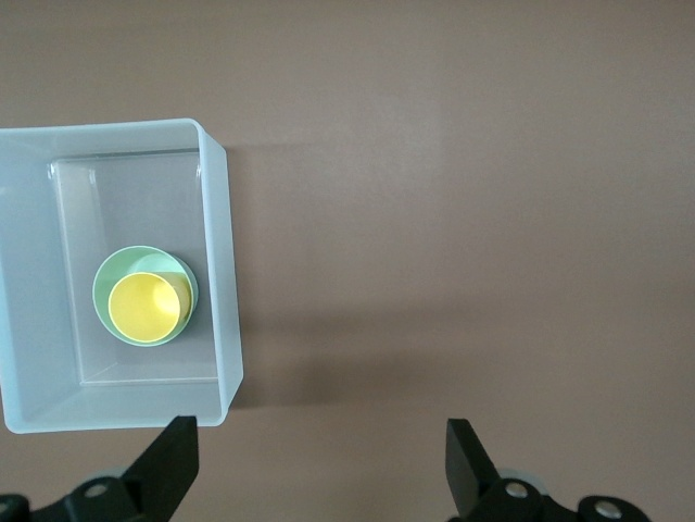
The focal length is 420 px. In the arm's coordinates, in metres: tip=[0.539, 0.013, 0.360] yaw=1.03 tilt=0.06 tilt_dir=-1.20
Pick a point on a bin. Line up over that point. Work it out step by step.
Bin: at (217, 272)
Spot straight below the gripper: (353, 275)
Offset right in the image ≈ -0.142 m
Offset up in the image ≈ 0.019 m
Image right, in the arm's axes = (cos(yaw), sin(yaw)) = (cos(1.03), sin(1.03)) = (0.515, 0.857)
Image up, in the arm's axes = (-sin(yaw), cos(yaw)) = (-0.857, 0.515)
Move = offset right * image right + offset up * image up = -0.142 * (0.515, 0.857) + 0.019 * (-0.857, 0.515) = (-0.089, -0.112) m
Goal = tip + move = (0.539, 0.013) + (-0.089, -0.112) = (0.450, -0.099) m
Distance to move = sqrt((-0.089)^2 + (-0.112)^2) = 0.143 m
Lined up already (within 0.02 m)? 0.143 >= 0.02, so no
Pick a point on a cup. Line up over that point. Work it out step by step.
Cup: at (144, 305)
Spot straight below the gripper: (353, 275)
Offset right in the image ≈ -0.238 m
Offset up in the image ≈ -0.021 m
Image right, in the arm's axes = (cos(yaw), sin(yaw)) = (cos(1.03), sin(1.03)) = (0.515, 0.857)
Image up, in the arm's axes = (-sin(yaw), cos(yaw)) = (-0.857, 0.515)
Move = offset right * image right + offset up * image up = -0.238 * (0.515, 0.857) + (-0.021) * (-0.857, 0.515) = (-0.105, -0.215) m
Goal = tip + move = (0.539, 0.013) + (-0.105, -0.215) = (0.434, -0.202) m
Distance to move = sqrt((-0.105)^2 + (-0.215)^2) = 0.239 m
Lined up already (within 0.02 m)? 0.239 >= 0.02, so no
